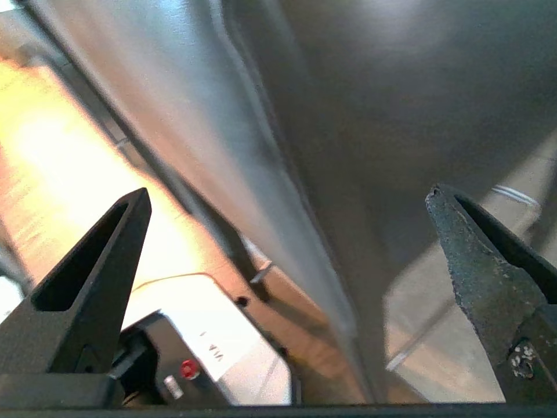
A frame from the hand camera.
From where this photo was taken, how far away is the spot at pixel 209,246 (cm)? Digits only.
101.3
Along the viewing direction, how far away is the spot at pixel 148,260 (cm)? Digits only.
106.0
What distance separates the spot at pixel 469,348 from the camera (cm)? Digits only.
70.5
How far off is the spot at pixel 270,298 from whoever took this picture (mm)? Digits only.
872
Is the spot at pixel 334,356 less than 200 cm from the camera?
yes
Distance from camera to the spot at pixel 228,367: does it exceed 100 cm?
no
